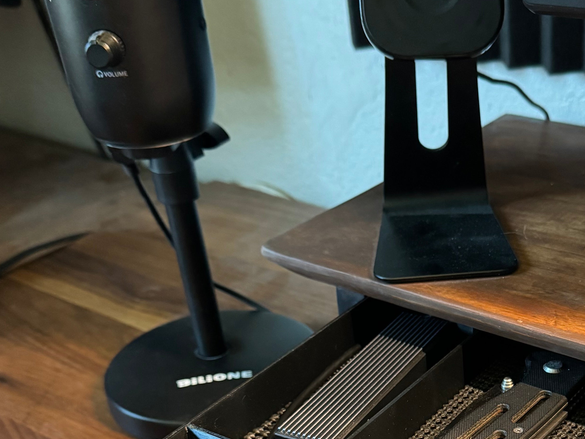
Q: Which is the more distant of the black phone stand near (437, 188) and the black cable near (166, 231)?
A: That would be the black cable.
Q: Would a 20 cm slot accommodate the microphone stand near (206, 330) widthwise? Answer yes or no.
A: Yes.
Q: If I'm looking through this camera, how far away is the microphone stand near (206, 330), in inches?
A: I'd say 25.8 in.
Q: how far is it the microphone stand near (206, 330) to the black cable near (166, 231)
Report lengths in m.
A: roughly 0.116 m
